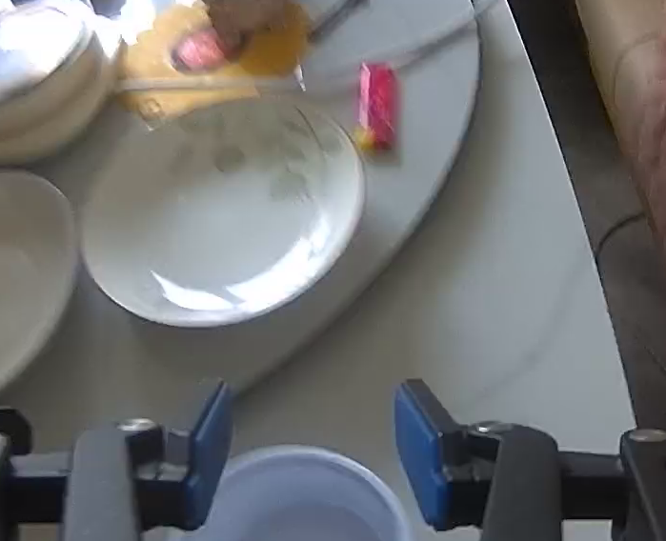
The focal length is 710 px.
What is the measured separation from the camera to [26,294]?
0.431 m

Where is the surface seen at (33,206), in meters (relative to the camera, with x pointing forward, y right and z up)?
(0.452, -0.203, 0.042)

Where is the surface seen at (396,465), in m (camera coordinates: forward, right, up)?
(0.365, 0.034, -0.103)

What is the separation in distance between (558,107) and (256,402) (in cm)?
129.7

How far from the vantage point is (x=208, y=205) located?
0.463m

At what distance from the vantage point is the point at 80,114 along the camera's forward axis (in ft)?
1.641

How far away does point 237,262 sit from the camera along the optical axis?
0.435 m

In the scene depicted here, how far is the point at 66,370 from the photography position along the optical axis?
1.332ft

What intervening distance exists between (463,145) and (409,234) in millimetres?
93

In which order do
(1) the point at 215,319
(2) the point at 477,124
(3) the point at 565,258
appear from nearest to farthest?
1. (1) the point at 215,319
2. (3) the point at 565,258
3. (2) the point at 477,124

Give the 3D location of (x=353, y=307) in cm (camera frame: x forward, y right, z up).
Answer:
(42.1, 1.2, -2.2)

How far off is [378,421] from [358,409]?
0.045 feet

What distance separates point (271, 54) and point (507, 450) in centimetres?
49.9

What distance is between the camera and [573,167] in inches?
54.85

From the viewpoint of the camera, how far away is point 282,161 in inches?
18.07

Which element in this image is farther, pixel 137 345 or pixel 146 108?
pixel 146 108

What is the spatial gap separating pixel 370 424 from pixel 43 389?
196 mm

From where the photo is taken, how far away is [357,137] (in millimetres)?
469

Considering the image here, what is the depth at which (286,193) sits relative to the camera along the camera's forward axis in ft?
1.479

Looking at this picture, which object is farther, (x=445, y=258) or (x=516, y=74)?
(x=516, y=74)

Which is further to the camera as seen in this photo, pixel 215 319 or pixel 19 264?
pixel 19 264

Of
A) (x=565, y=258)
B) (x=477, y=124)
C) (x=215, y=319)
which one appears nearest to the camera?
(x=215, y=319)

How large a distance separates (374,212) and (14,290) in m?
0.241
